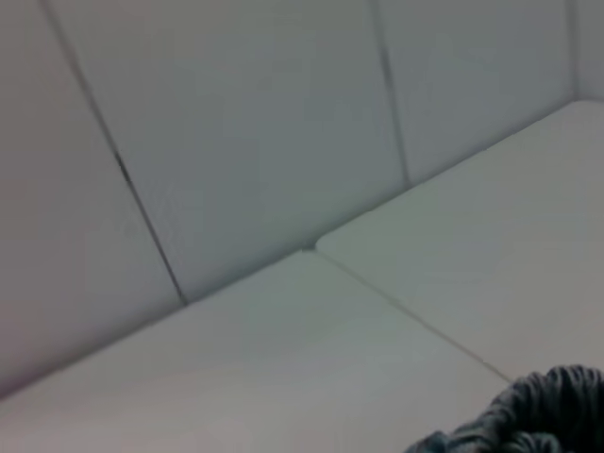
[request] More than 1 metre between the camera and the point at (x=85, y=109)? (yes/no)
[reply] no
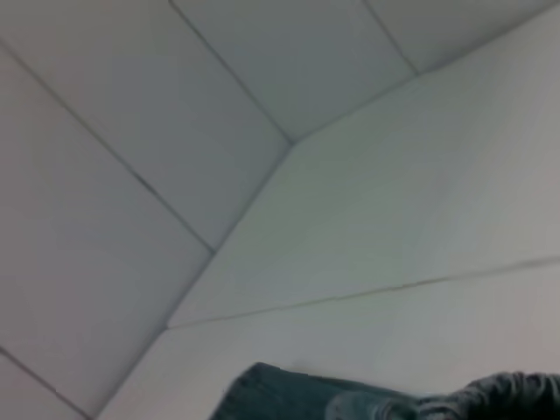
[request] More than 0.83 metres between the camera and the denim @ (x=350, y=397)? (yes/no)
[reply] no
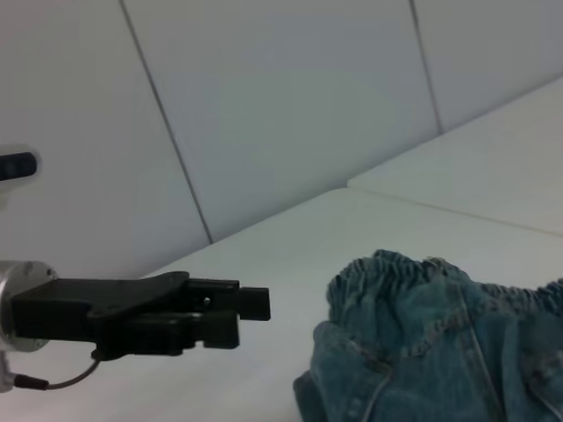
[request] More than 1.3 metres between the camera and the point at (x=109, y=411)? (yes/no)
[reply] no
